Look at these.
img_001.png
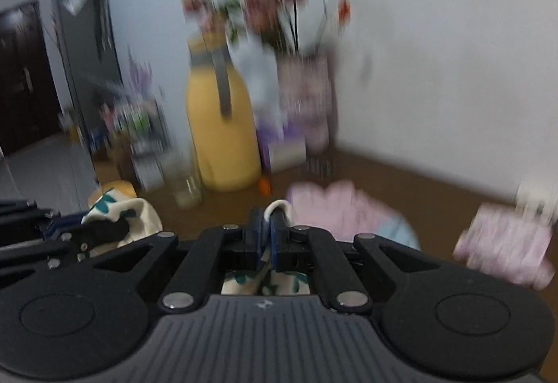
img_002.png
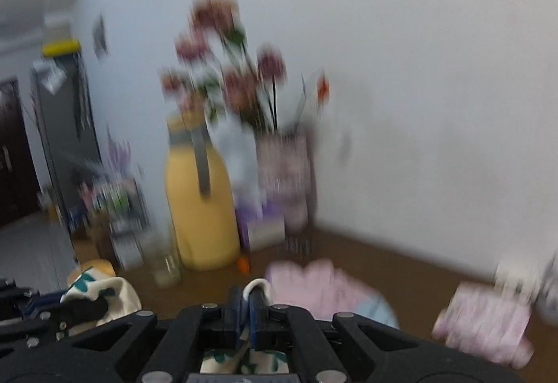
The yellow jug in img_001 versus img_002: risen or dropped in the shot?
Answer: risen
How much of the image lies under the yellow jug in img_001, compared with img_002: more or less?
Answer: more
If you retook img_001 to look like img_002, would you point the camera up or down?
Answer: up
